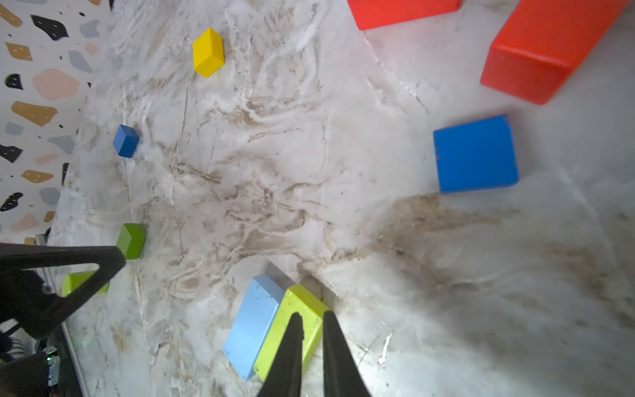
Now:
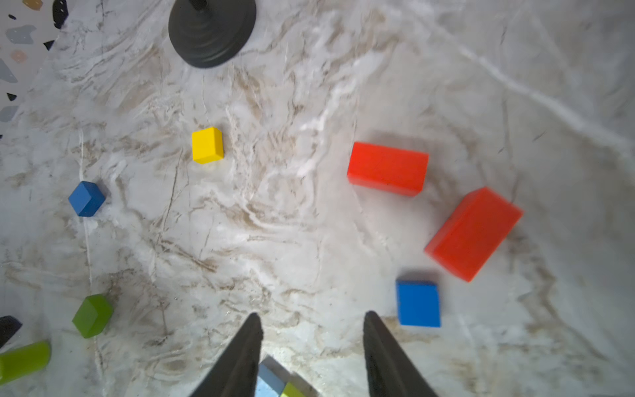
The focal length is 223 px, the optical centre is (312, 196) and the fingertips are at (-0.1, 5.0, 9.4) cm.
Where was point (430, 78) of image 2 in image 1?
out of view
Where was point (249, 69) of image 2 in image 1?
out of view
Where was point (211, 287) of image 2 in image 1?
[217, 199]
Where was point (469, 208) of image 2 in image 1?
out of view
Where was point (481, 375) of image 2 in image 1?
[618, 268]
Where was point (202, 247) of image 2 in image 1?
[208, 161]
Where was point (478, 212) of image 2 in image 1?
out of view
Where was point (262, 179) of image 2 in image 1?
[260, 69]
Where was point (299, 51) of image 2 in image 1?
out of view
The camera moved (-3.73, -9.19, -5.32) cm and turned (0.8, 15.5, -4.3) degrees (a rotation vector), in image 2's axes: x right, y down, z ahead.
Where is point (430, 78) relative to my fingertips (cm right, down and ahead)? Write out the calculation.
Match in image 1: out of view, so can't triangulate
Depth: about 21.1 cm
Right of the camera: about 11.1 cm
Down from the camera: about -10.5 cm
Offset = (right, down, depth) - fingertips = (11.1, -10.5, 21.1) - (-0.1, 5.0, 9.4) = (11.2, -15.5, 11.7) cm
Between the fingers? no
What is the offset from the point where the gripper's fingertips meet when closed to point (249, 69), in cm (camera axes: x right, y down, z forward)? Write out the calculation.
Match in image 1: out of view, so can't triangulate
Depth: about 26.0 cm
Right of the camera: about -7.4 cm
Down from the camera: about -13.9 cm
Offset = (right, down, depth) - fingertips = (-7.4, -13.9, 26.0) - (-0.1, 5.0, 9.4) = (-7.3, -18.9, 16.6) cm
Between the fingers? no
